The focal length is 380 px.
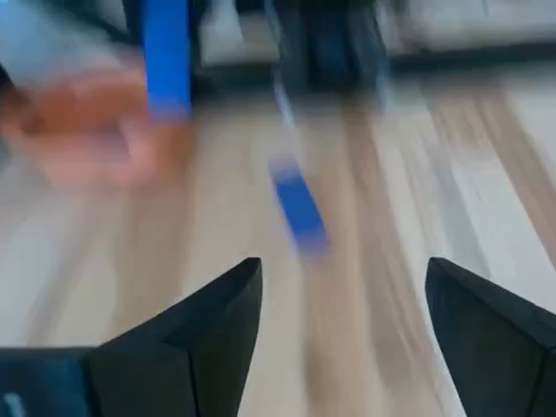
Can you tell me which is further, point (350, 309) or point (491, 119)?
point (491, 119)

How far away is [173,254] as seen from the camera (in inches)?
12.85

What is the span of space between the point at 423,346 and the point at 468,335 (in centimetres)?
18.3

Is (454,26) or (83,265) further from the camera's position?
(454,26)

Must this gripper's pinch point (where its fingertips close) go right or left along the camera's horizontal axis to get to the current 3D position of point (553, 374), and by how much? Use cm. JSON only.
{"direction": "right", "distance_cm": 2.4}

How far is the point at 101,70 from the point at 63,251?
8.55 inches

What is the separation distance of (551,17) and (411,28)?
188 millimetres

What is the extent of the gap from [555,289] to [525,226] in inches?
2.25

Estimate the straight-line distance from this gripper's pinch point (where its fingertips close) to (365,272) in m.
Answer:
0.185

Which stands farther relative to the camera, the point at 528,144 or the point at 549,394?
the point at 528,144

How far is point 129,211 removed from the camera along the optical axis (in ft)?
1.216

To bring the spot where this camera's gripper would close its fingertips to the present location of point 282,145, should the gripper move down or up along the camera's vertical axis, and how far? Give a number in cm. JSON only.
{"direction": "up", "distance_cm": 8.7}

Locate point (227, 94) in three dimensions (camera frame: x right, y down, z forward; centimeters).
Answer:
(-6.0, -13.7, 45.4)

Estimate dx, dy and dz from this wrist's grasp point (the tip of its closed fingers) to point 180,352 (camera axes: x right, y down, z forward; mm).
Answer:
(-33, 3, -51)

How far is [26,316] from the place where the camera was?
308 millimetres

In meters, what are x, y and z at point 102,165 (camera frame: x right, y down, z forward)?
(-0.172, -0.043, 0.380)

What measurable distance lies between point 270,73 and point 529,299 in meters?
0.354

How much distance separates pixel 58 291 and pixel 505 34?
1.882 feet

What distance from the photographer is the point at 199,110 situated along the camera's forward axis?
18.42 inches

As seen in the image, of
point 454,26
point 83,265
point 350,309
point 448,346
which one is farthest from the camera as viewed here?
point 454,26

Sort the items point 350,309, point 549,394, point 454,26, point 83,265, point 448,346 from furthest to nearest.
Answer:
point 454,26
point 83,265
point 350,309
point 448,346
point 549,394

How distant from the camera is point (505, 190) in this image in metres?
0.315

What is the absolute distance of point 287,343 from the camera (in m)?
0.257

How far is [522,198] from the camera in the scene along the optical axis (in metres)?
0.306

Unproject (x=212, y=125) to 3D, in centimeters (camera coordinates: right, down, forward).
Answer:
(-7.5, -9.6, 44.2)

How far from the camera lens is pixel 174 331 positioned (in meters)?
0.064

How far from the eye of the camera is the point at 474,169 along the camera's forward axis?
1.107 feet
